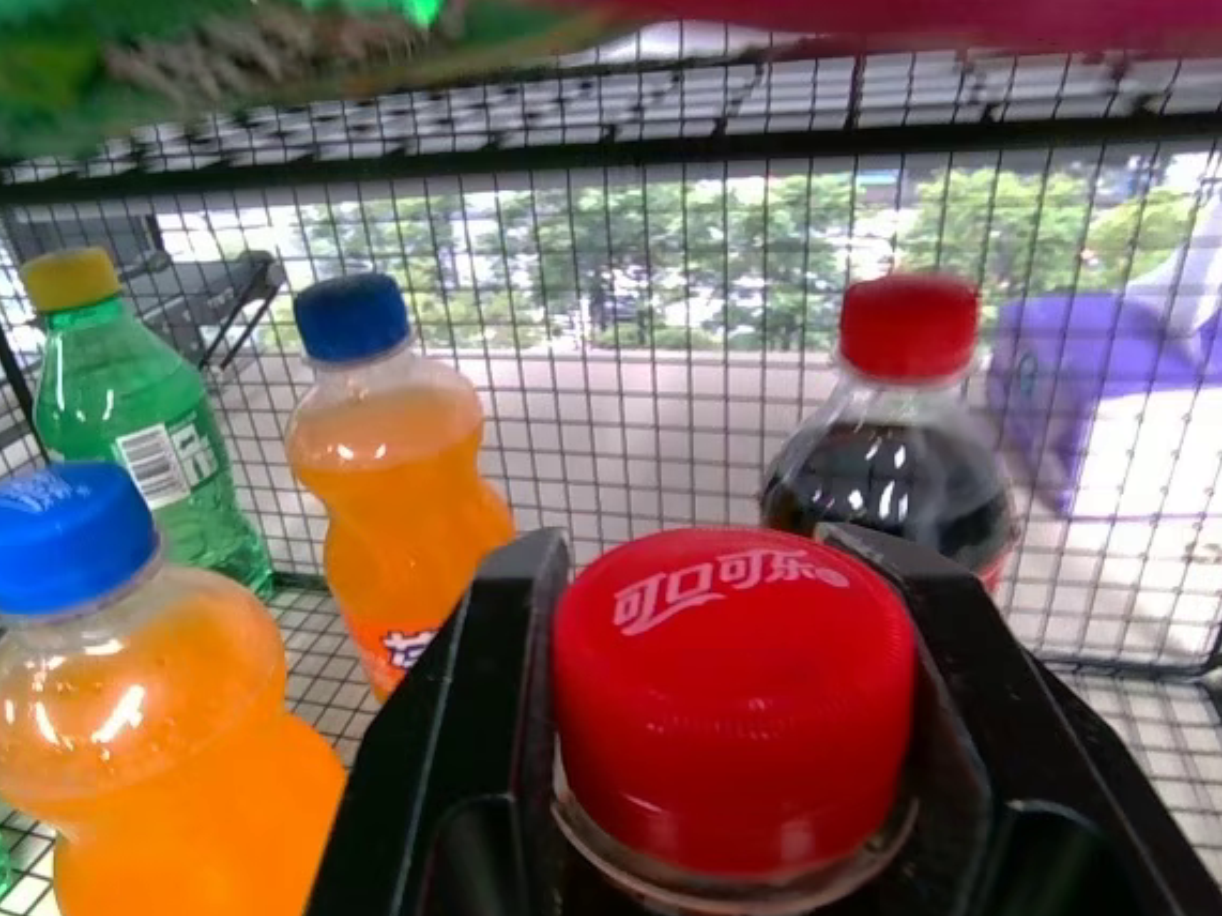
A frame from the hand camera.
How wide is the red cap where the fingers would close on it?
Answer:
Roughly 2.9cm
